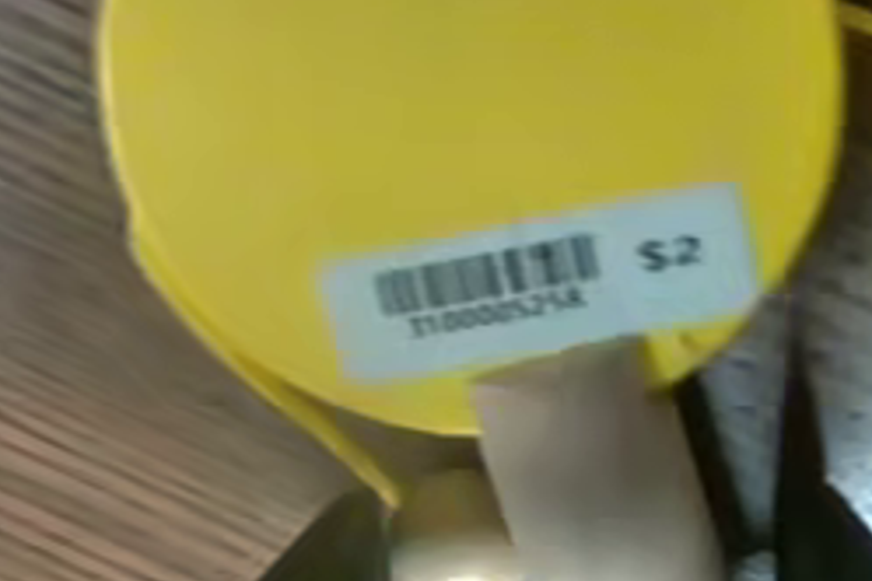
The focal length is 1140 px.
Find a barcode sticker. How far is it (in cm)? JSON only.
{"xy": [555, 281], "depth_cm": 7.6}
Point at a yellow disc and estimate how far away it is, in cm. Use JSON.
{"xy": [471, 22], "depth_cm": 7.2}
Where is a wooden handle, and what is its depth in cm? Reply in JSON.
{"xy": [586, 453], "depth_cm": 7.9}
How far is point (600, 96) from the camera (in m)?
0.07
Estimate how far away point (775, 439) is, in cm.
9.6
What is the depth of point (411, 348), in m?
0.08
